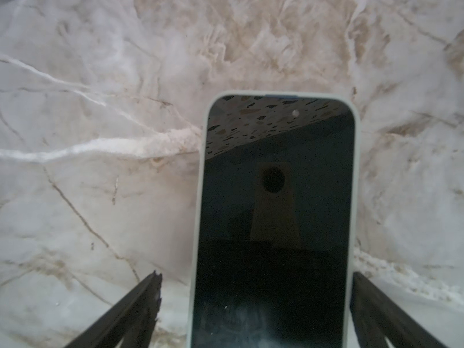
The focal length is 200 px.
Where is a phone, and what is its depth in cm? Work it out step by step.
Location: (275, 214)
Opposite edges: (196, 217), (354, 227)
Size in the image = sqrt((354 - 196)^2 + (227 - 217)^2) = 158 px
Physical size: about 7.6 cm
Depth = focal length * physical size / size in the image = 200 * 7.6 / 158 = 9.6 cm
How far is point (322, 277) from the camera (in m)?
0.09
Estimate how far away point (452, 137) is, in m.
0.10
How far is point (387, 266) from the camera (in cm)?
9.7
